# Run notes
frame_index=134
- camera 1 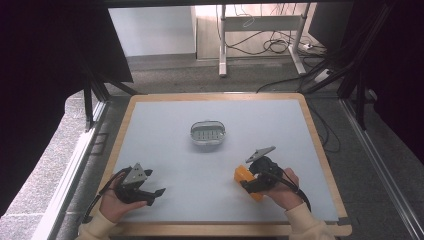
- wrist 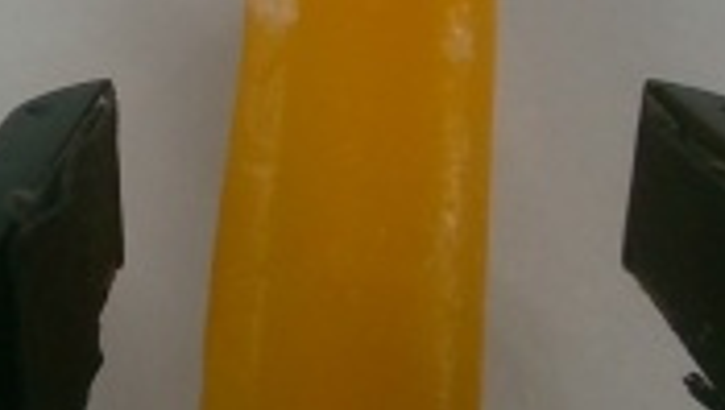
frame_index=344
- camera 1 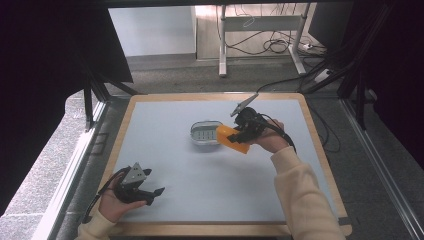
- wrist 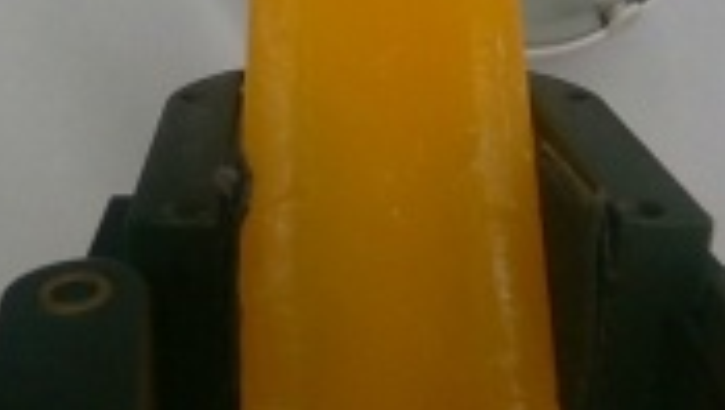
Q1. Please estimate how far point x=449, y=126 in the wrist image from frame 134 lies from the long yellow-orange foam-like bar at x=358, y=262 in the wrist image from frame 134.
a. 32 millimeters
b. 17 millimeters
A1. b.

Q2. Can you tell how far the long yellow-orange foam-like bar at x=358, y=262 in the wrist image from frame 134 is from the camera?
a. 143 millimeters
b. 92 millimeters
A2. b.

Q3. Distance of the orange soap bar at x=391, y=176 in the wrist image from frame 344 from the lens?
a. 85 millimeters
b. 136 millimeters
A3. a.

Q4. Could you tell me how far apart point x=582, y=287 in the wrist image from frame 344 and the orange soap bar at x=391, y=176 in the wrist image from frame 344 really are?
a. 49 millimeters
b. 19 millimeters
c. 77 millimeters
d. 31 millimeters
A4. b.

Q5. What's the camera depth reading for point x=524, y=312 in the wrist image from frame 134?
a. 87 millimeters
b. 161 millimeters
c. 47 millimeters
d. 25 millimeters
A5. b.

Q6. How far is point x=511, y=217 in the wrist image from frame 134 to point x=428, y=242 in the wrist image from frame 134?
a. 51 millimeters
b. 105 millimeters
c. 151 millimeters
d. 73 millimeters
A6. d.

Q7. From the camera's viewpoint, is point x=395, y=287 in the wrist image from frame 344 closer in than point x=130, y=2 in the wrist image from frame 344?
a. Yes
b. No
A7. a.

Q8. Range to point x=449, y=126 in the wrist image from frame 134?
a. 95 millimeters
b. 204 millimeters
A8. a.

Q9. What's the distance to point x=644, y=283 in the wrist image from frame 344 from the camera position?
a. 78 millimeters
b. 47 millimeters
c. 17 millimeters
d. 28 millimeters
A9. a.

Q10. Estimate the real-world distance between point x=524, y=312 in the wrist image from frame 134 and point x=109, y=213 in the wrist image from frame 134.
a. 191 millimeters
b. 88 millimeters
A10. b.

